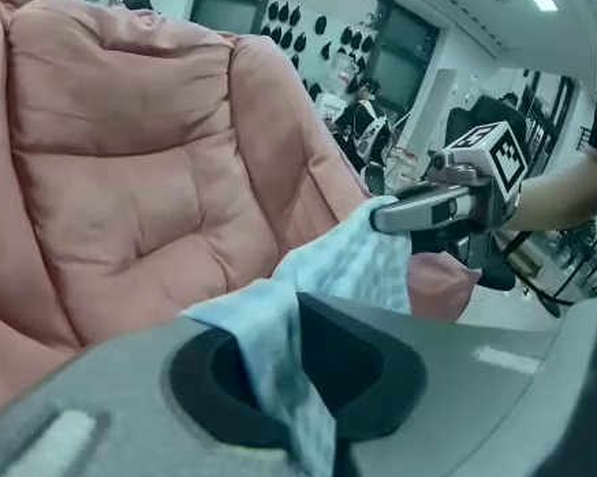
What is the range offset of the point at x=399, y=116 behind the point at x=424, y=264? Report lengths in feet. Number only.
8.0
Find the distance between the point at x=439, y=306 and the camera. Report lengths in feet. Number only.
1.1
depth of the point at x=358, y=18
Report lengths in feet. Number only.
5.8
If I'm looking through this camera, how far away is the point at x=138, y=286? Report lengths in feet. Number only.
0.7
